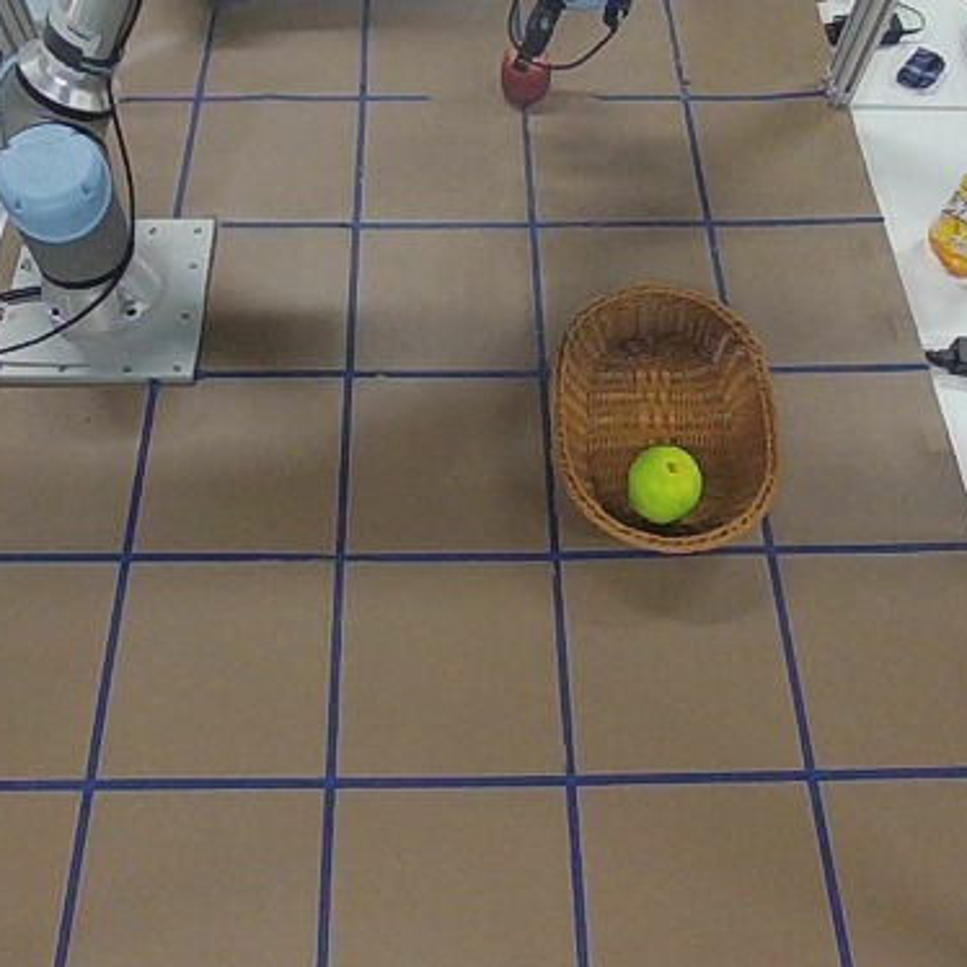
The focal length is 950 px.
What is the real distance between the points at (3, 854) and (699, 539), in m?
0.756
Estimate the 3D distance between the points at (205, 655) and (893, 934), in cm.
71.2
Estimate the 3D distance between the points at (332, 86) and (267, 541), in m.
0.737
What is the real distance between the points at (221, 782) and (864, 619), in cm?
69.3
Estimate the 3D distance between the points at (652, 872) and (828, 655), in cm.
29.3
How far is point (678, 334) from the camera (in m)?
1.182
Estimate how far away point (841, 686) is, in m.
0.986
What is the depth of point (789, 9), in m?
1.511
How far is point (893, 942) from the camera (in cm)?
87.0
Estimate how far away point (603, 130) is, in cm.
139.8
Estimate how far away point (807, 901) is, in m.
0.889
